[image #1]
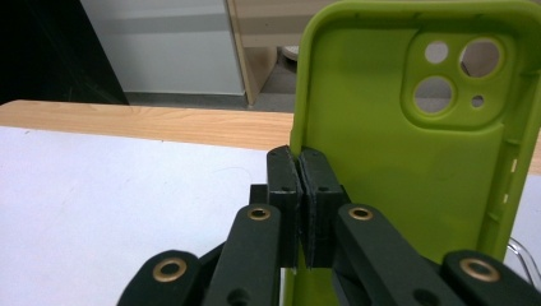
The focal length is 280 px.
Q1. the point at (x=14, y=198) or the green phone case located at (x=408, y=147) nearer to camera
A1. The green phone case located at (x=408, y=147), it seems.

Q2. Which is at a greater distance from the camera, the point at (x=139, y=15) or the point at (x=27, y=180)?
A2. Farther: the point at (x=139, y=15)

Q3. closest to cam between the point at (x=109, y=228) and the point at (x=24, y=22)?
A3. The nearer one is the point at (x=109, y=228).

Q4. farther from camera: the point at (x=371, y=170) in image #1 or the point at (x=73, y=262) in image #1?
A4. Looks like the point at (x=73, y=262) in image #1.

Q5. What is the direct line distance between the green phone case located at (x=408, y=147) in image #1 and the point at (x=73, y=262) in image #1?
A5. Roughly 23.8 cm.

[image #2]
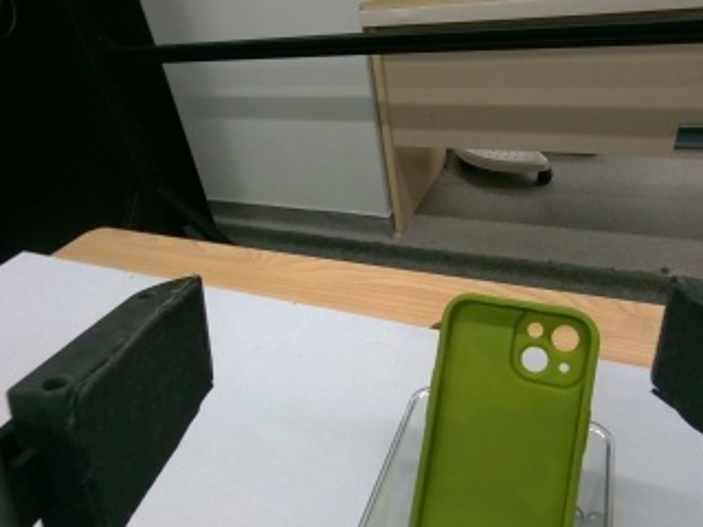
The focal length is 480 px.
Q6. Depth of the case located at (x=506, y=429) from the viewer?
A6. The camera is 23.0 cm from the case located at (x=506, y=429).

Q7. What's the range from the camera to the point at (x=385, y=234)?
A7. 169.1 cm from the camera.

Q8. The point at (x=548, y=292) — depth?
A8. Its depth is about 43.0 cm.

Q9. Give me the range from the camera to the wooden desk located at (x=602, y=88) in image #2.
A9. Close to 113.4 cm.

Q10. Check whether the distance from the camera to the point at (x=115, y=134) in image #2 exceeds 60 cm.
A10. yes

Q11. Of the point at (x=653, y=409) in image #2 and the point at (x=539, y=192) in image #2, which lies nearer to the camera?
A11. The point at (x=653, y=409) in image #2, by the look of it.

